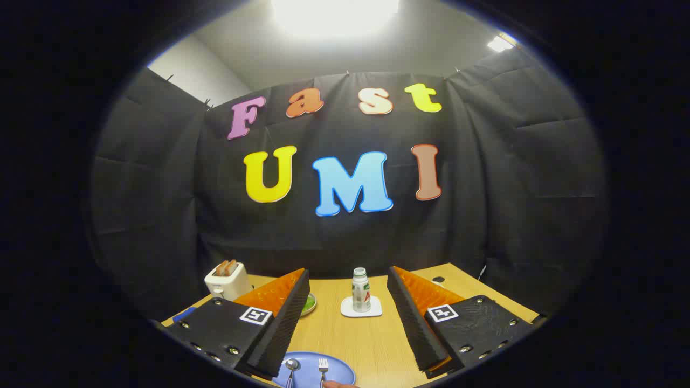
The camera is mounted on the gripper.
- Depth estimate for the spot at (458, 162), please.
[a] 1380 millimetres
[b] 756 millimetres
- b
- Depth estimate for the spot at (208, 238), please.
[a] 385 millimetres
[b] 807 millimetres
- b
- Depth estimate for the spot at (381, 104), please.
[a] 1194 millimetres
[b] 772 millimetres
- b
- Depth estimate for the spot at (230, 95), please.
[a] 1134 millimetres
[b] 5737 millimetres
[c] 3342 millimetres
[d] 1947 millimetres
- a
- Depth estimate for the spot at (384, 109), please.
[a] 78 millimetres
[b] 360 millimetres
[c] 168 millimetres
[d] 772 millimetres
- d
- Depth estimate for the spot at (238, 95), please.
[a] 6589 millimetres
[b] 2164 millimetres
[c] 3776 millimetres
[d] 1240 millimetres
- d
